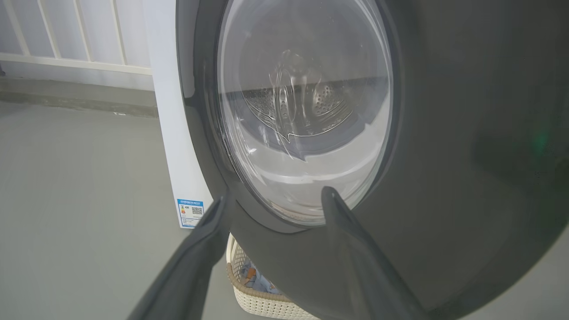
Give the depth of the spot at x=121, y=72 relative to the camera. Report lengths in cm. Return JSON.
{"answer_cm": 123.1}

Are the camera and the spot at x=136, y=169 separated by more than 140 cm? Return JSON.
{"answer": false}

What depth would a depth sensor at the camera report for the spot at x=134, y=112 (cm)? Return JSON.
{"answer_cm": 124.2}

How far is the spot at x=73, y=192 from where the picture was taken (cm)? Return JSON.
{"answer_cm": 70.7}

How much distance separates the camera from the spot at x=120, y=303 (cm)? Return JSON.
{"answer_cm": 46.6}

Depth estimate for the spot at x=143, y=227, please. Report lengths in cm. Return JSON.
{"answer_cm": 63.4}

